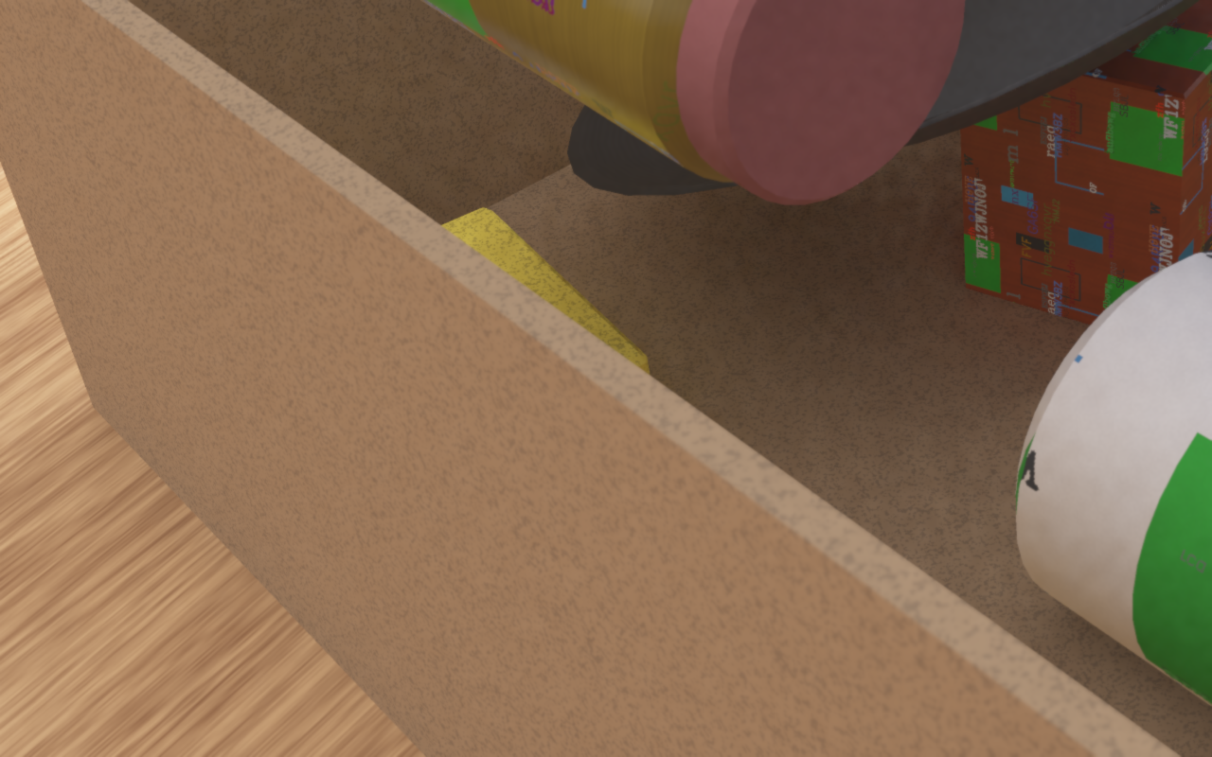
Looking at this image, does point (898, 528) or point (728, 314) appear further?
point (728, 314)

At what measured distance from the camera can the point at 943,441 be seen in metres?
0.53

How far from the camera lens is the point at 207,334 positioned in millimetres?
452

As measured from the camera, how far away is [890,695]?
264 millimetres

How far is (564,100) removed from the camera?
63.8 centimetres

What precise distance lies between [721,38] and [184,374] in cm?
17.1

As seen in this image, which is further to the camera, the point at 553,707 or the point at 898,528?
the point at 898,528

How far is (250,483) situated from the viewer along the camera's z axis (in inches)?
19.03

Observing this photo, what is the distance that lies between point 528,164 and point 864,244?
4.39 inches

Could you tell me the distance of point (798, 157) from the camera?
40.6 cm

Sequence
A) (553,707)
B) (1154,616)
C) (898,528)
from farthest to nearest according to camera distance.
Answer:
(898,528), (1154,616), (553,707)

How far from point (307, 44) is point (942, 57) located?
21.7 centimetres

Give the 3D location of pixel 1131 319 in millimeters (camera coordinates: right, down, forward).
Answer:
(107, -12, 420)

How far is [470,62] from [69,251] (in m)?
0.14

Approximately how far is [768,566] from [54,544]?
319 mm

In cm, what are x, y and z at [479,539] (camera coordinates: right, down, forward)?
(-2.2, 2.9, 36.8)

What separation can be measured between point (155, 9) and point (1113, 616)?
0.946 feet

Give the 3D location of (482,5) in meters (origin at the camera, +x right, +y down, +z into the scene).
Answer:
(-0.026, -0.080, 0.440)

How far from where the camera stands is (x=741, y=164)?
0.40m

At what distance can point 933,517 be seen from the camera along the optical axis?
504 mm

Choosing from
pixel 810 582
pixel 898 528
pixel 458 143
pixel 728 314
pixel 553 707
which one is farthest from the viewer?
pixel 458 143

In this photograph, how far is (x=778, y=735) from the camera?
0.983 ft
